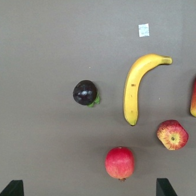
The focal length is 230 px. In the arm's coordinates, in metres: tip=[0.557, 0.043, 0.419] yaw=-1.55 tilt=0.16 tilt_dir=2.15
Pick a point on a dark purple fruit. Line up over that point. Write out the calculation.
Dark purple fruit: pixel (85, 91)
Spot straight below the gripper: (123, 97)
Error right in the picture: about -0.089 m
Error up in the picture: about 0.016 m
Picture right, in the arm's axes = (cos(yaw), sin(yaw)) = (cos(-1.55), sin(-1.55)) = (0.021, -1.000)
Picture up, in the arm's axes = (-sin(yaw), cos(yaw)) = (1.000, 0.021)
Move = error right * picture right + error up * picture up = -0.089 * (0.021, -1.000) + 0.016 * (1.000, 0.021) = (0.014, 0.089) m
Goal = tip + move = (0.557, 0.043) + (0.014, 0.089) = (0.571, 0.132) m
Length of the move = sqrt(0.014^2 + 0.089^2) = 0.090 m
Already lined up (within 0.02 m)? 0.090 >= 0.02, so no
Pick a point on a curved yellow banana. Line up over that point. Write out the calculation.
Curved yellow banana: pixel (135, 86)
Spot straight below the gripper: (123, 97)
Error right in the picture: about 0.032 m
Error up in the picture: about 0.027 m
Picture right, in the arm's axes = (cos(yaw), sin(yaw)) = (cos(-1.55), sin(-1.55)) = (0.021, -1.000)
Picture up, in the arm's axes = (-sin(yaw), cos(yaw)) = (1.000, 0.021)
Move = error right * picture right + error up * picture up = 0.032 * (0.021, -1.000) + 0.027 * (1.000, 0.021) = (0.028, -0.031) m
Goal = tip + move = (0.557, 0.043) + (0.028, -0.031) = (0.585, 0.012) m
Length of the move = sqrt(0.028^2 + (-0.031)^2) = 0.042 m
Already lined up (within 0.02 m)? 0.042 >= 0.02, so no
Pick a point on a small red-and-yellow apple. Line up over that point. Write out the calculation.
Small red-and-yellow apple: pixel (172, 134)
Spot straight below the gripper: (123, 97)
Error right in the picture: about 0.117 m
Error up in the picture: about -0.083 m
Picture right, in the arm's axes = (cos(yaw), sin(yaw)) = (cos(-1.55), sin(-1.55)) = (0.021, -1.000)
Picture up, in the arm's axes = (-sin(yaw), cos(yaw)) = (1.000, 0.021)
Move = error right * picture right + error up * picture up = 0.117 * (0.021, -1.000) + (-0.083) * (1.000, 0.021) = (-0.081, -0.119) m
Goal = tip + move = (0.557, 0.043) + (-0.081, -0.119) = (0.476, -0.076) m
Length of the move = sqrt((-0.081)^2 + (-0.119)^2) = 0.144 m
Already lined up (within 0.02 m)? 0.144 >= 0.02, so no
